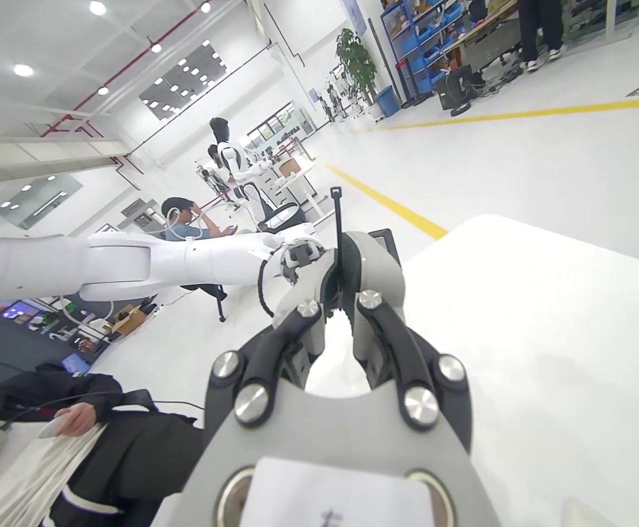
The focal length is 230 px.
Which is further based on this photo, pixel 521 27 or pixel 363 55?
pixel 363 55

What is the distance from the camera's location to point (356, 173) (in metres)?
3.43

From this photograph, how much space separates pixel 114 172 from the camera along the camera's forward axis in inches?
211.69

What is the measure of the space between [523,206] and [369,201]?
1.39 m

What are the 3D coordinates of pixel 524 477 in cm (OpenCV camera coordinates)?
(19.4, 24.1, 23.0)

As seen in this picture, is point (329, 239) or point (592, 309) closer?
point (592, 309)

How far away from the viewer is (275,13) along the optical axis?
15.660 feet

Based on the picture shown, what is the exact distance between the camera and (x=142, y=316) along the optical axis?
370.5cm

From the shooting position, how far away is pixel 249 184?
267.9 centimetres

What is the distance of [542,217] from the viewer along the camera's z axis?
1213 millimetres

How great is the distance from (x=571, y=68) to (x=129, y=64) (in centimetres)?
707.6

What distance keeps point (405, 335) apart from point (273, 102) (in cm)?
697.6

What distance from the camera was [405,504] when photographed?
0.144 feet

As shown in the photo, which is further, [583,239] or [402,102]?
[402,102]

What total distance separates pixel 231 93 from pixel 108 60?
214.3cm

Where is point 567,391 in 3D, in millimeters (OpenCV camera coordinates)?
(269, 170, 260)

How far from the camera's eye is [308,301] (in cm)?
8.8

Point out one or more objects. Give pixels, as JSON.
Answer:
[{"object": "zip tie", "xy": [339, 235]}]
